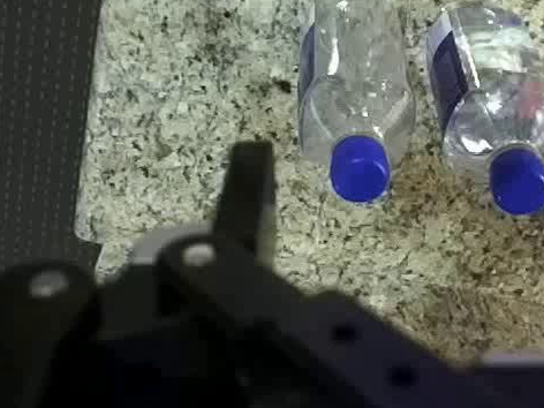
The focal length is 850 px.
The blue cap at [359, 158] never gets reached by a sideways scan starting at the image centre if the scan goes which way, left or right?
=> left
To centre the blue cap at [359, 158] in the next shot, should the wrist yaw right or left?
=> right
